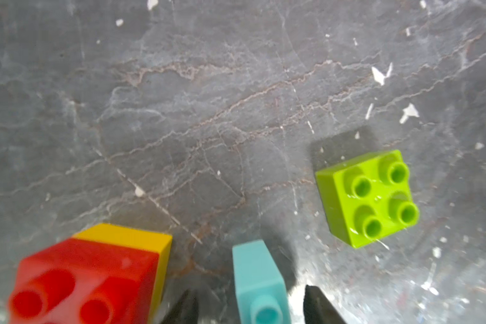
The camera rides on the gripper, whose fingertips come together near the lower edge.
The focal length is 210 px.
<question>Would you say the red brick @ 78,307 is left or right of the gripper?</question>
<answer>Left.</answer>
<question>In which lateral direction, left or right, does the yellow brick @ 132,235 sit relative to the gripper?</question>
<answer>Left.</answer>
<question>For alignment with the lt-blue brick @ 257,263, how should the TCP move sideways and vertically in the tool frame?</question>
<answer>0.002 m to the right, then 0.026 m up.</answer>
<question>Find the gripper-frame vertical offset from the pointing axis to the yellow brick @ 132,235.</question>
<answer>0.030 m up.</answer>
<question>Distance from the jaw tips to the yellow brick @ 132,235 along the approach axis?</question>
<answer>0.007 m.</answer>
